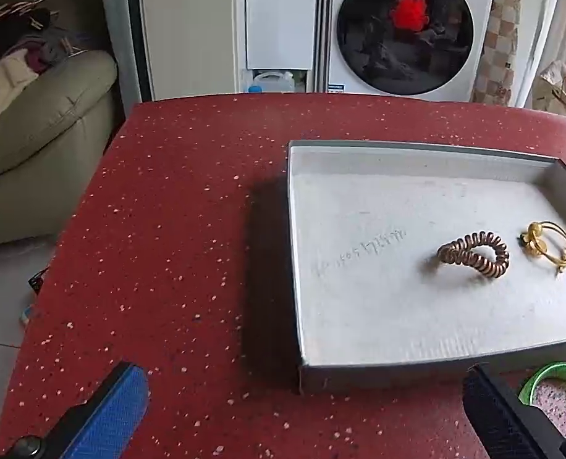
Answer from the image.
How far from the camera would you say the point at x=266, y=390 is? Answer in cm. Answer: 19.7 centimetres
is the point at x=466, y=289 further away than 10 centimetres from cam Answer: Yes
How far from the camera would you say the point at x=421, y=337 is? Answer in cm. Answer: 21.5 centimetres
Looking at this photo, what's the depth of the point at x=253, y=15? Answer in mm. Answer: 1170 millimetres
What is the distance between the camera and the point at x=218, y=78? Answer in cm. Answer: 102.5 centimetres
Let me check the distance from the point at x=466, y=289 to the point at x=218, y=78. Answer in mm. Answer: 969 millimetres
